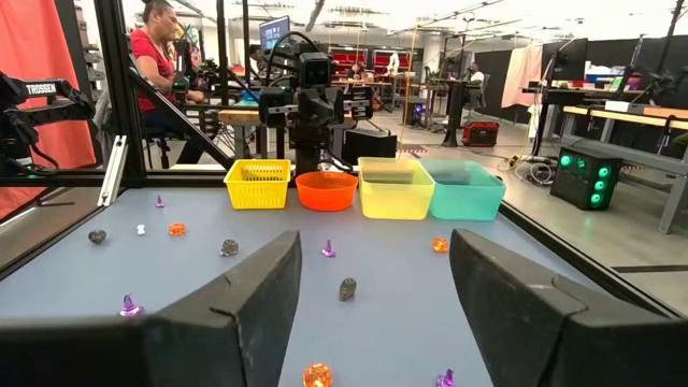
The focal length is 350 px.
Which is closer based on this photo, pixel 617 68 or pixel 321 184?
pixel 321 184

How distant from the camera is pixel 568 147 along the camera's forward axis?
329.8 cm

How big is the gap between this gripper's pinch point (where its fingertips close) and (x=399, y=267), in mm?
371

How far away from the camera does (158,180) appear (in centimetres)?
73.7

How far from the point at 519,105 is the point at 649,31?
142.0cm

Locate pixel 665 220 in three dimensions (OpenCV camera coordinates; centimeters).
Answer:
(241.8, 22.1, 258.9)

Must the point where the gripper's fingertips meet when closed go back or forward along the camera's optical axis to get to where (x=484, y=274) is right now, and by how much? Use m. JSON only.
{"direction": "back", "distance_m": 0.023}

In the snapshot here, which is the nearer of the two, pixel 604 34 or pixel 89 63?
pixel 89 63

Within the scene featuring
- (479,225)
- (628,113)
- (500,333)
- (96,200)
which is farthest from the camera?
(628,113)

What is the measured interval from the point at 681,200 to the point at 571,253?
298.8cm

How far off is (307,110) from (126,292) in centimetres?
35.1

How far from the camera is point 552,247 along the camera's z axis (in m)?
0.52

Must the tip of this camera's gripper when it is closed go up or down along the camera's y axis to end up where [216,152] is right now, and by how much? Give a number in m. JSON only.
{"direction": "up", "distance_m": 0.100}

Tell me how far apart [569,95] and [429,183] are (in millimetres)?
3612

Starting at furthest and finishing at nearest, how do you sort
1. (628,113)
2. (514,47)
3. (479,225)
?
(514,47) > (628,113) > (479,225)

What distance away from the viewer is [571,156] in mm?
3223

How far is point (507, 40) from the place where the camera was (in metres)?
4.24

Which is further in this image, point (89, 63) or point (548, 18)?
point (548, 18)

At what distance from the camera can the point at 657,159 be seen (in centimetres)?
261.2

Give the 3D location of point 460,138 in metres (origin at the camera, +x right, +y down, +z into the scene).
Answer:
(1.547, -0.690, 4.556)

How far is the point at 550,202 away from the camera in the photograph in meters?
3.16

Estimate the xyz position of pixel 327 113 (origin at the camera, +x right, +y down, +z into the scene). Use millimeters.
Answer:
(-21, -116, 526)

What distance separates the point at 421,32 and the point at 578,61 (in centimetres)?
179.7

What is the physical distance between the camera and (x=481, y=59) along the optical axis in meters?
4.40

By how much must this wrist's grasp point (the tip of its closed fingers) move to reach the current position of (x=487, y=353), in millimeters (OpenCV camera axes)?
(26, 22, -23)

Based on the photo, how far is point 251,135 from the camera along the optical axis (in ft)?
7.18

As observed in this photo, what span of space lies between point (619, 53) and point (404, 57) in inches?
89.06
